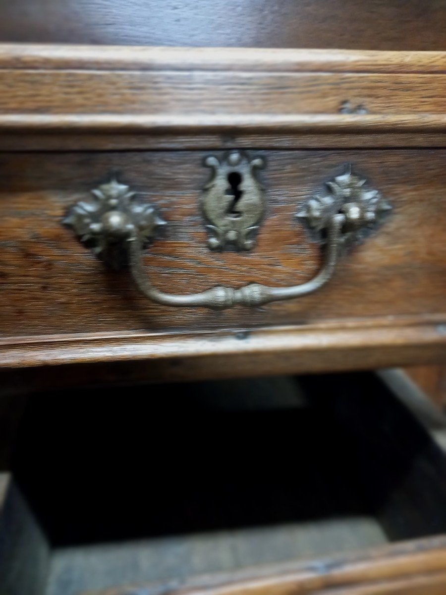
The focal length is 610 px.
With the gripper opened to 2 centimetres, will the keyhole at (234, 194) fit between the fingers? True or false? True
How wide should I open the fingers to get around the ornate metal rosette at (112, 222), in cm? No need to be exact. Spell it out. Four centimetres
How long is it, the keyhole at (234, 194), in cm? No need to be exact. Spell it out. Two centimetres
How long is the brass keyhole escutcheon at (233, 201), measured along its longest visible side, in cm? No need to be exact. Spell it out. Four centimetres
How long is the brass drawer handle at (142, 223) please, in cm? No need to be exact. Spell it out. Twelve centimetres
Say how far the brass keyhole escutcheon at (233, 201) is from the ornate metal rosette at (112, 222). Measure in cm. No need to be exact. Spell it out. Five centimetres
